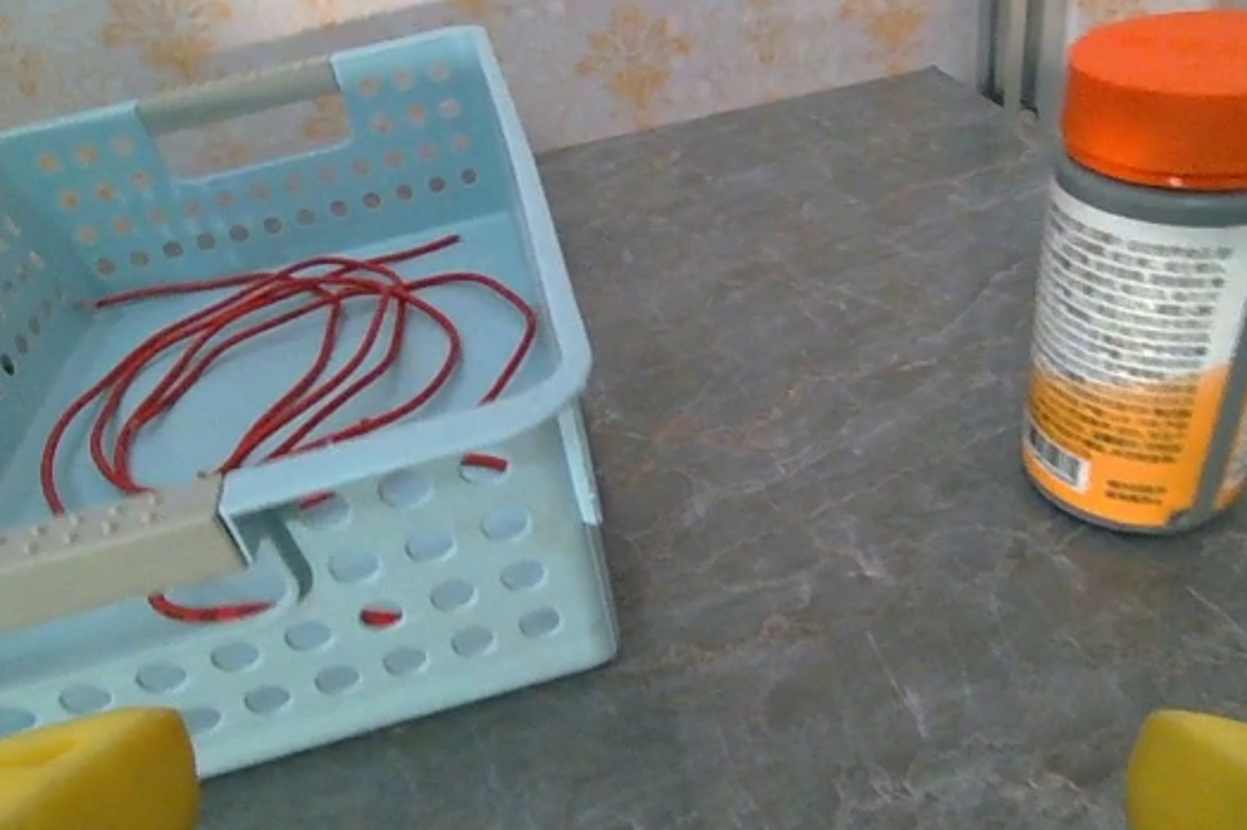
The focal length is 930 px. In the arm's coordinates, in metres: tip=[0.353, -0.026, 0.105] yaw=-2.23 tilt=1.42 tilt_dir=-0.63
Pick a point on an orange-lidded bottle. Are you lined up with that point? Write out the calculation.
Orange-lidded bottle: at (1186, 272)
Spot straight below the gripper: below the image
Error right in the image: about 0.099 m
Error up in the image: about 0.106 m
Image right, in the arm's axes = (cos(yaw), sin(yaw)) = (cos(-2.23), sin(-2.23)) = (-0.612, -0.790)
Image up, in the arm's axes = (-sin(yaw), cos(yaw)) = (0.790, -0.612)
Move = error right * image right + error up * image up = 0.099 * (-0.612, -0.790) + 0.106 * (0.790, -0.612) = (0.023, -0.143) m
New position = tip + move = (0.353, -0.026) + (0.023, -0.143) = (0.376, -0.169) m
Distance to move = sqrt(0.023^2 + (-0.143)^2) = 0.145 m
Lined up (within 0.02 m)? 0.145 >= 0.02, so no
